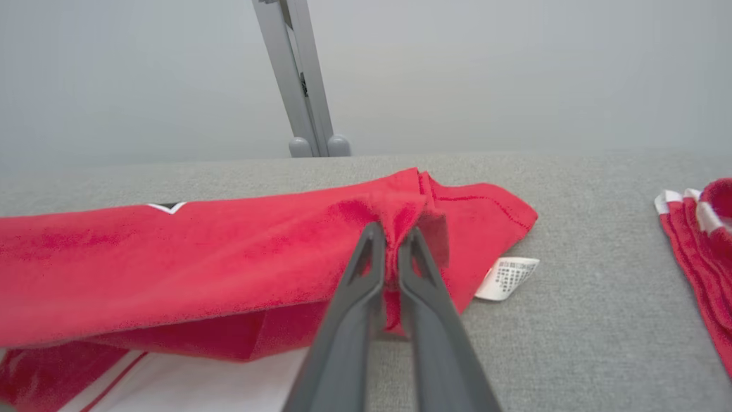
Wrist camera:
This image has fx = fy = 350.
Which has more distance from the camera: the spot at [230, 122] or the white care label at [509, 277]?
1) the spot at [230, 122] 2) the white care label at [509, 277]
1
